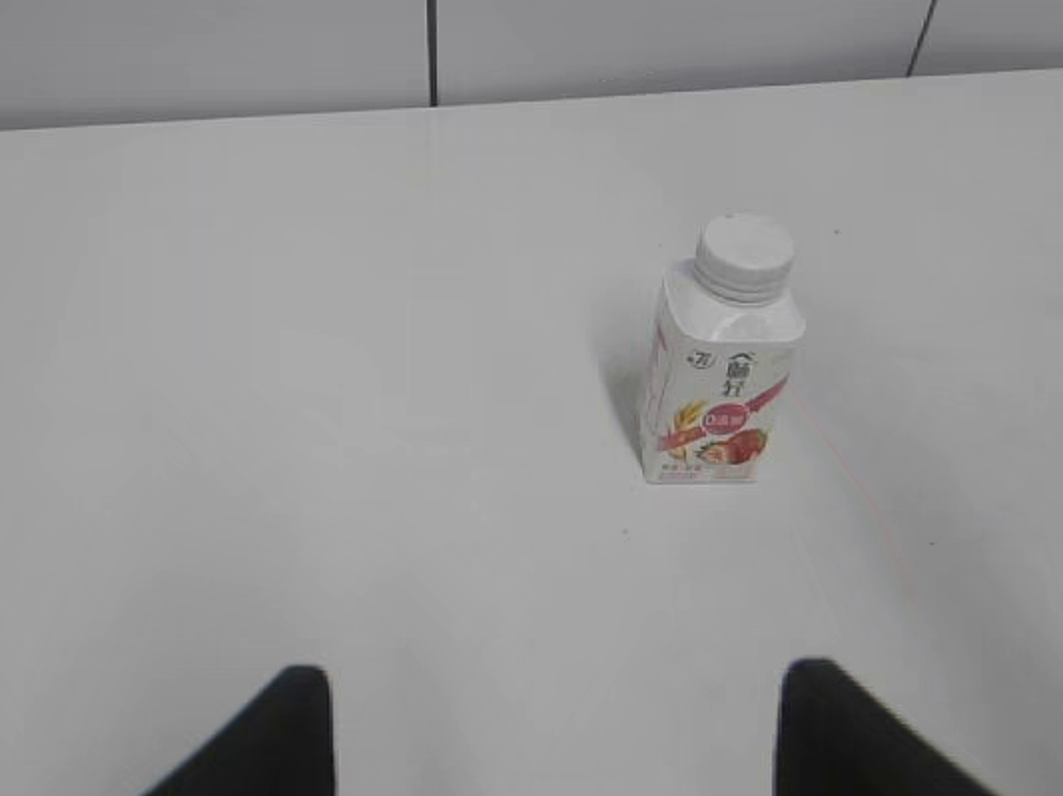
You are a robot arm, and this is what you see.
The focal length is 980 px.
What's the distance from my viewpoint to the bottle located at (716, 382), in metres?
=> 0.399 metres
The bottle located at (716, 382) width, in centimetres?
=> 5.7 centimetres
